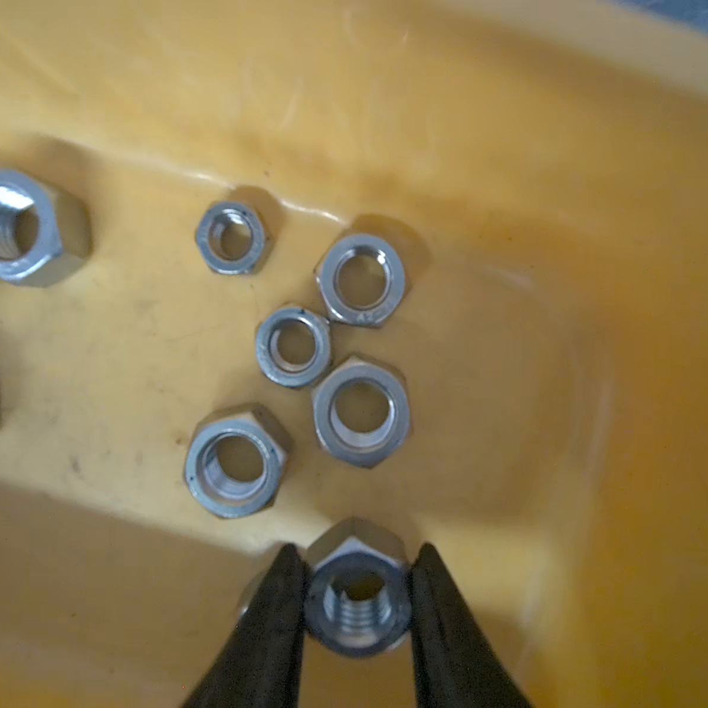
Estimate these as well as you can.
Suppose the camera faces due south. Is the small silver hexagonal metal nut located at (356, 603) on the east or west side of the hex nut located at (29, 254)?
west
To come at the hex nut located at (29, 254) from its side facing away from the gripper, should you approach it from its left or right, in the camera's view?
left
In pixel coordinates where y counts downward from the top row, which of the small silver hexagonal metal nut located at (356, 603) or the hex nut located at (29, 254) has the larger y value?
the small silver hexagonal metal nut
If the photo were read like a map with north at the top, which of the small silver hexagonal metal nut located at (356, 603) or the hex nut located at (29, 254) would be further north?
the hex nut
